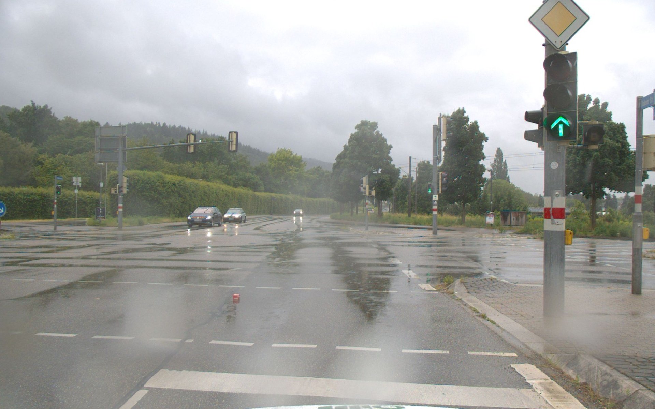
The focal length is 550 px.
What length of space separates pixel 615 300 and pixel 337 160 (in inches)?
2198

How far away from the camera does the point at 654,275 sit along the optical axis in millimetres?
12688

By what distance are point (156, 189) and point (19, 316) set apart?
1707 inches

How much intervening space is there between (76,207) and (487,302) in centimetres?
5291

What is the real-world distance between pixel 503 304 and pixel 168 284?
5925 mm

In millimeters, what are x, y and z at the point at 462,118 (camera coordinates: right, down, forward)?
(10566, -6422, 44905)

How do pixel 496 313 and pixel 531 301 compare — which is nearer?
pixel 496 313

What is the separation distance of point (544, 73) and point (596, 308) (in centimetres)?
320

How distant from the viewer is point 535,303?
8.49m

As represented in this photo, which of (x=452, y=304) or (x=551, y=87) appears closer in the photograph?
(x=551, y=87)

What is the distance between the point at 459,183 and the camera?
149 feet

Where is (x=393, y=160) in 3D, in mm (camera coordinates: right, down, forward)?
(5995, -3898, 54857)

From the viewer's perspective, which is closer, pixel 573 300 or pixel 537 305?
pixel 537 305

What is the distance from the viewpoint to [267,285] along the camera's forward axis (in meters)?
10.3

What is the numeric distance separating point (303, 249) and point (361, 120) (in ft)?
123

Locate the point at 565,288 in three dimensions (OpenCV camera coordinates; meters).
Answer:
(4.39, 1.57, 10.41)

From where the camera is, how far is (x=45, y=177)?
7771cm

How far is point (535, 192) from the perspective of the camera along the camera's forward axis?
7687 millimetres

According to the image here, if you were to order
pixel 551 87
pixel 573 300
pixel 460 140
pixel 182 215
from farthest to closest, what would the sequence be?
pixel 182 215 > pixel 460 140 > pixel 573 300 > pixel 551 87

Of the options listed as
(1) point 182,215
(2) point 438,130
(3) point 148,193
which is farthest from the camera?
(1) point 182,215

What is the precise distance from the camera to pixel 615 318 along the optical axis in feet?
24.5

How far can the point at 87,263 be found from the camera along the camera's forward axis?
46.5 ft

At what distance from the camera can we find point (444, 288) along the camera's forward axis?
1022cm
